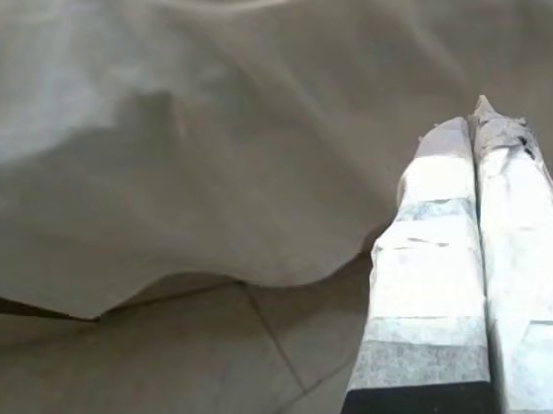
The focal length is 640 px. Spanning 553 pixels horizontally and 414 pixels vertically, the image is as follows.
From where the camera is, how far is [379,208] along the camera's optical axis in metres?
0.430

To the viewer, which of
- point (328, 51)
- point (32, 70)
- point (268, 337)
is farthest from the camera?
point (268, 337)

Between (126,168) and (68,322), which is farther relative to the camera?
(68,322)

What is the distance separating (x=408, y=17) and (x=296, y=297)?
20.62 inches

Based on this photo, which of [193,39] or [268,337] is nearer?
[193,39]

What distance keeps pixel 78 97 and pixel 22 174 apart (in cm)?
5.5

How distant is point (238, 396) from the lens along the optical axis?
788mm

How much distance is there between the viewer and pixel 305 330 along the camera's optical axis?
77.1 cm

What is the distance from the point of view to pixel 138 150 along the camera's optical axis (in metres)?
0.377

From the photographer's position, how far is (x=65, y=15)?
361 millimetres

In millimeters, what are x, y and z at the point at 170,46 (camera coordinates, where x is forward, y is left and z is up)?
(337, 51, 81)

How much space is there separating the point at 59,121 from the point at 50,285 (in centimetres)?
19.0

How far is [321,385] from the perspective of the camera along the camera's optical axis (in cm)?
75.4

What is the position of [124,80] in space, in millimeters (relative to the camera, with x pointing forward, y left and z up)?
(353, 76, 66)

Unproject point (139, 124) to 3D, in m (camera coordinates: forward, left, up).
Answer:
(0.364, 0.070, 0.044)

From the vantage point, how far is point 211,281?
0.771 m

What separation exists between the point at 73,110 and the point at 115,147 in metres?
0.028

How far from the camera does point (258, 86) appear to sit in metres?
0.340

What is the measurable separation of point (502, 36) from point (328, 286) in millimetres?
500

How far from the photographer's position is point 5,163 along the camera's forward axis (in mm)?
379

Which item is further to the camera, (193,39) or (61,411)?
(61,411)

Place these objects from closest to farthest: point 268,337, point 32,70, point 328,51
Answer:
point 328,51, point 32,70, point 268,337

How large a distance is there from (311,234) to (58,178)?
161 mm
